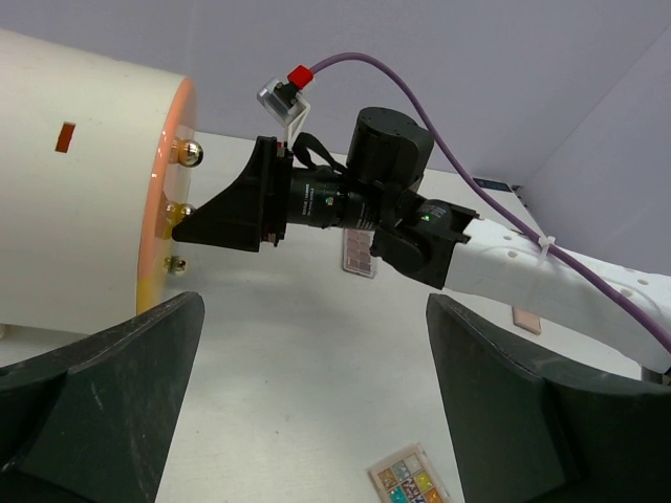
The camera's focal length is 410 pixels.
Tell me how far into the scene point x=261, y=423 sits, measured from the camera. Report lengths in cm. I'd estimate 42.8 cm.
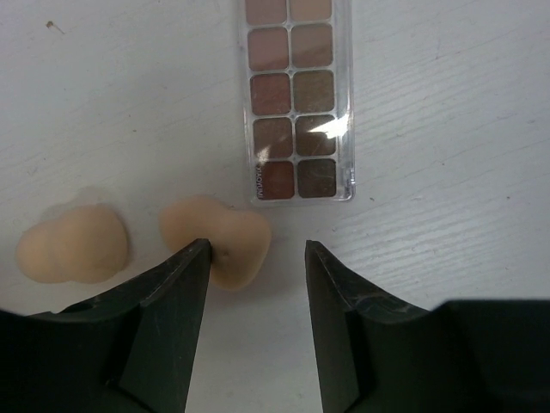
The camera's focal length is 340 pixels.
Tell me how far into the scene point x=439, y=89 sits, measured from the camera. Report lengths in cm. I'd estimate 16.2 cm.
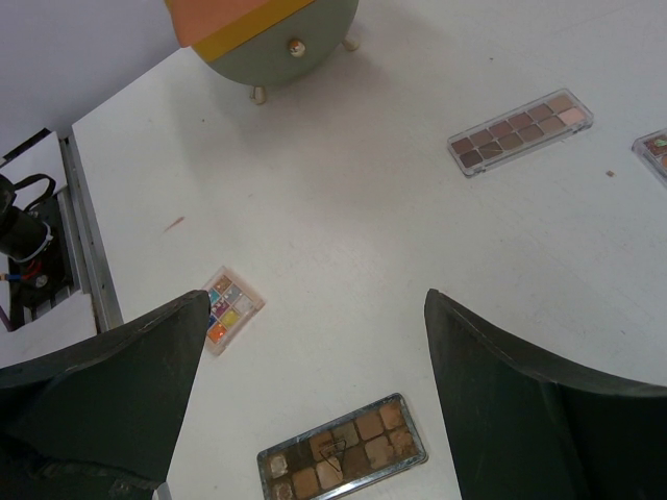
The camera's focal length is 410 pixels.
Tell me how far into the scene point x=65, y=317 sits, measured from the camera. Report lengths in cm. I'd estimate 50.3 cm.
